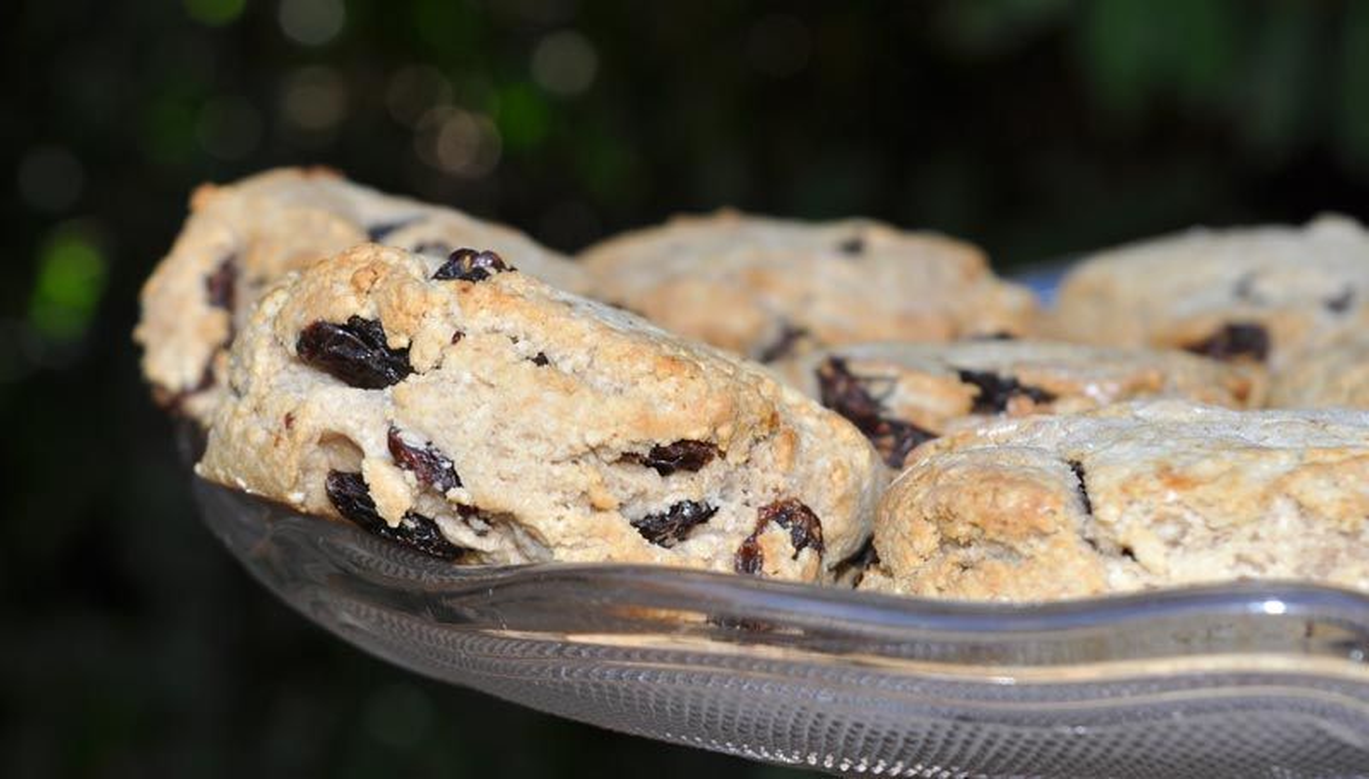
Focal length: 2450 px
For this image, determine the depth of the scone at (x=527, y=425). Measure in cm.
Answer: The depth is 25.6 cm.
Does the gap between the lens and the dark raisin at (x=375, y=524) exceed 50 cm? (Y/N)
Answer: N
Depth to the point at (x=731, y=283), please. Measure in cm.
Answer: Depth: 34.9 cm.
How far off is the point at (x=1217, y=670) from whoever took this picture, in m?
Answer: Somewhere near 0.221 m.
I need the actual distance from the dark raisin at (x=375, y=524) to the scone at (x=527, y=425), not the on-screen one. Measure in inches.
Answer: 0.8 in
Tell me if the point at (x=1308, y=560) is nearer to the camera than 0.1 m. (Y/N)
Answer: N
